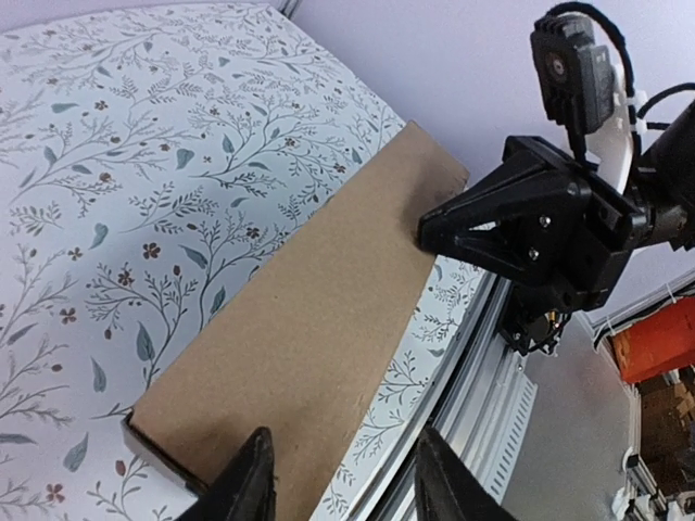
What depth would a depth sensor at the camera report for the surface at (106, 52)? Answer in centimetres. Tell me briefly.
37.6 cm or so.
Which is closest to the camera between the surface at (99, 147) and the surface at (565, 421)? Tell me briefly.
Closer: the surface at (99, 147)
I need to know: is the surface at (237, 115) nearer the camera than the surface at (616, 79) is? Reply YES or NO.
NO
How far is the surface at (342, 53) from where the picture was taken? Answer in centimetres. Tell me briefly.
I'd say 73.8 cm.
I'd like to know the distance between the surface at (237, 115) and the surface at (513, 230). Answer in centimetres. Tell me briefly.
Roughly 37.8 cm.
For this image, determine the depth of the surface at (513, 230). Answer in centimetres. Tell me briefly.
I'd estimate 19.3 cm.
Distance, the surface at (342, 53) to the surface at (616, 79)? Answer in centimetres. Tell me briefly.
Estimated: 72.5 cm.
